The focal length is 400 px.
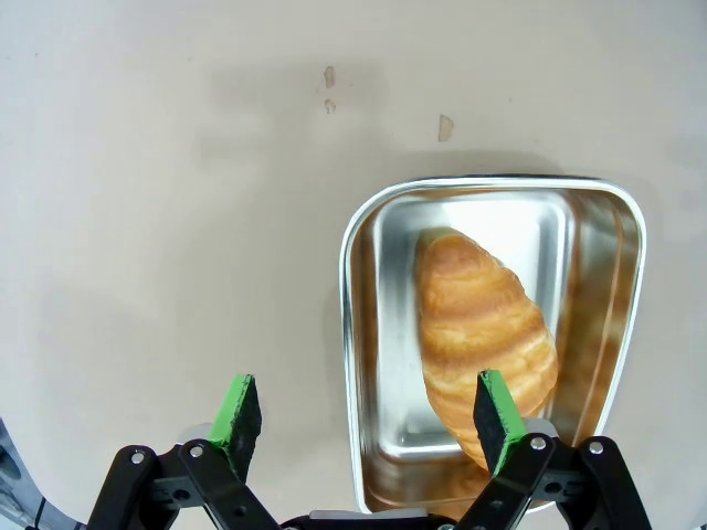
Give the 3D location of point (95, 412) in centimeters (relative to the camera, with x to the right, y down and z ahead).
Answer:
(-19.4, 10.7, 24.5)

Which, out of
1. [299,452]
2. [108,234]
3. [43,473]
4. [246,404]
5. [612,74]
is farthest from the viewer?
[43,473]

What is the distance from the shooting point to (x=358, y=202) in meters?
0.188

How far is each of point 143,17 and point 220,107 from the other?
7.3 cm

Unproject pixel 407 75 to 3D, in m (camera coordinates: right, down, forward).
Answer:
(0.025, -0.089, 0.167)

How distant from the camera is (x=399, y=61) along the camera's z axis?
16.5cm

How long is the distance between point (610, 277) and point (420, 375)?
114mm

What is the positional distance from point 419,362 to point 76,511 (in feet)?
1.349

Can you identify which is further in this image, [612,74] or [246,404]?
[612,74]

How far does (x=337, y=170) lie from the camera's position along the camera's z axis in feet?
0.601

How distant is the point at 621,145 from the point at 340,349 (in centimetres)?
18.8

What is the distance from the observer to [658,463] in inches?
9.57

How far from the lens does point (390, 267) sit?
0.196m

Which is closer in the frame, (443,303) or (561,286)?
(443,303)

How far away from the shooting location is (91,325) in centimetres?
21.9

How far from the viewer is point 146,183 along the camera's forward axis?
18.9 centimetres

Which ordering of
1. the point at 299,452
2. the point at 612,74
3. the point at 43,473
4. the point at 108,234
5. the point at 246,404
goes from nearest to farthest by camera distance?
the point at 246,404 → the point at 612,74 → the point at 108,234 → the point at 299,452 → the point at 43,473

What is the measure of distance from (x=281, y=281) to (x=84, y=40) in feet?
0.598

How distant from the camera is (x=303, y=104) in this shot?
174 millimetres

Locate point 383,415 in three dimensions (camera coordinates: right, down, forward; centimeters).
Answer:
(1.8, 8.6, 22.6)

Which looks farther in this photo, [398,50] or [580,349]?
[580,349]

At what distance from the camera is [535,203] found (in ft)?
0.595

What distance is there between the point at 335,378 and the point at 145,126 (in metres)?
0.171
